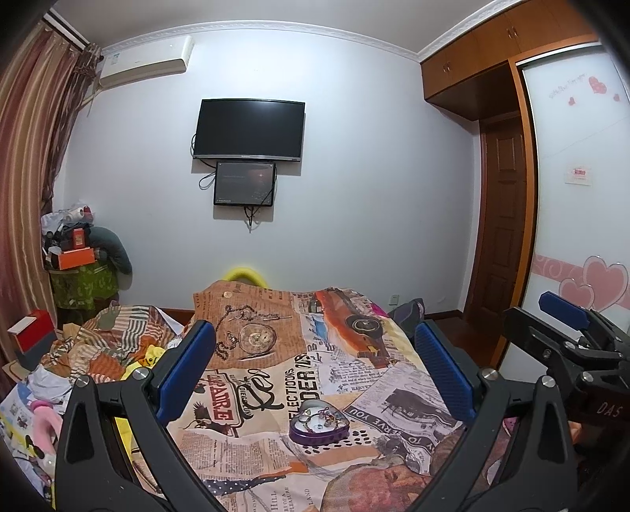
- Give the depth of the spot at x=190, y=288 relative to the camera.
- Approx. 5.2ft
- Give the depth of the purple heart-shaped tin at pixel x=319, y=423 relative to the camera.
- Approx. 1.1ft
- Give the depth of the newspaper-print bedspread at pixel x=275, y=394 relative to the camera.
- Approx. 1.5ft
